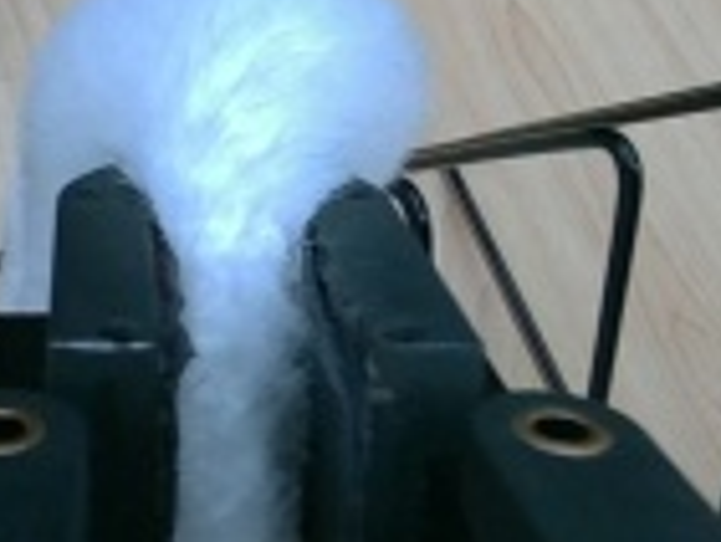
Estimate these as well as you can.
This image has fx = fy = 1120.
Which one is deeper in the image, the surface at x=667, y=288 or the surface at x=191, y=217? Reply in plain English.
Probably the surface at x=667, y=288.

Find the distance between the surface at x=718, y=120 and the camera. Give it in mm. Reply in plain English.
Somewhere near 398 millimetres.

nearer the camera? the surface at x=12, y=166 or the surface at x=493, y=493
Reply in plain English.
The surface at x=493, y=493 is nearer.

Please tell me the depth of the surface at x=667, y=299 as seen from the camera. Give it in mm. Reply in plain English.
The surface at x=667, y=299 sits about 364 millimetres away.

